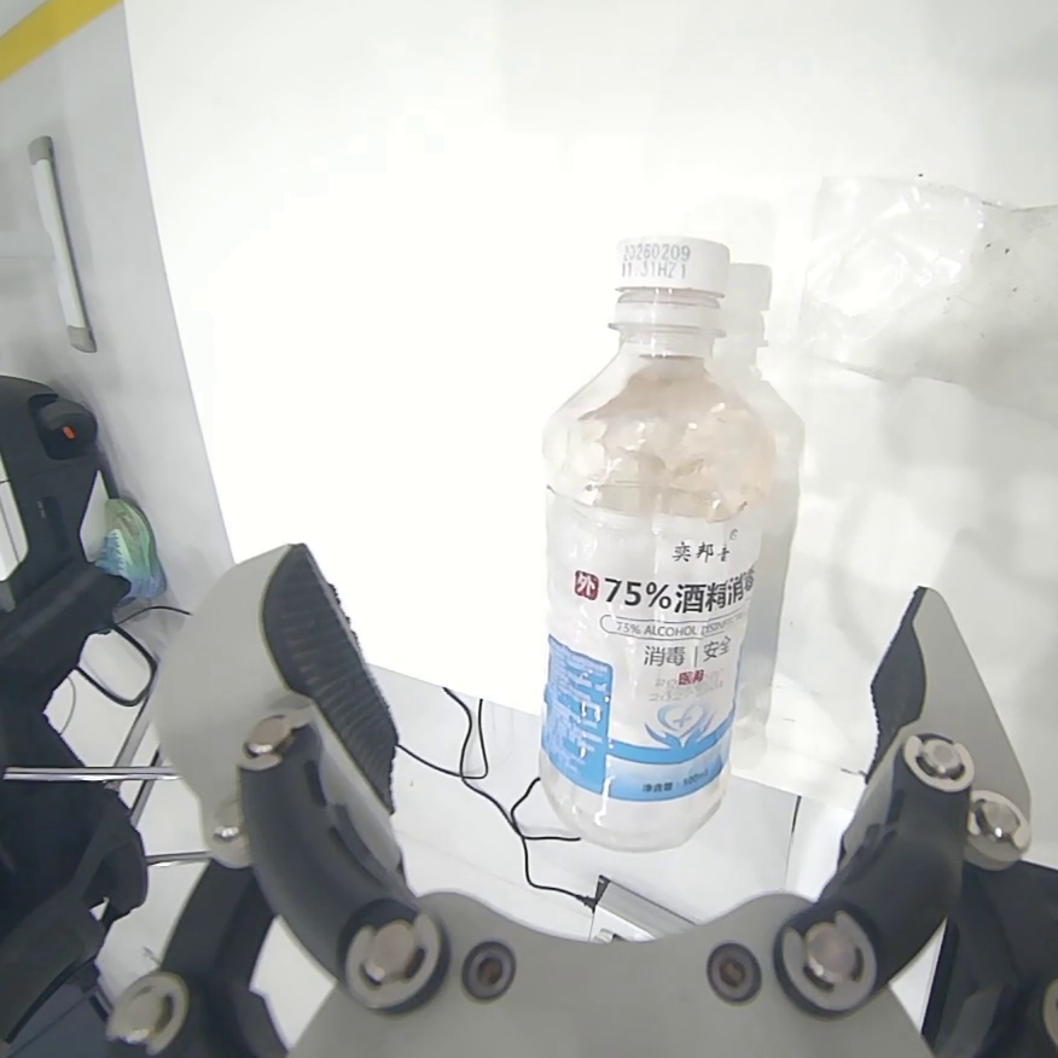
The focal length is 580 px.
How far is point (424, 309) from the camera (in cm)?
22.3
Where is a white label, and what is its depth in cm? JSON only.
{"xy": [645, 600], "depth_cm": 15.3}
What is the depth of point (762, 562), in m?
0.197
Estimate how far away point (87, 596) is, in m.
1.345
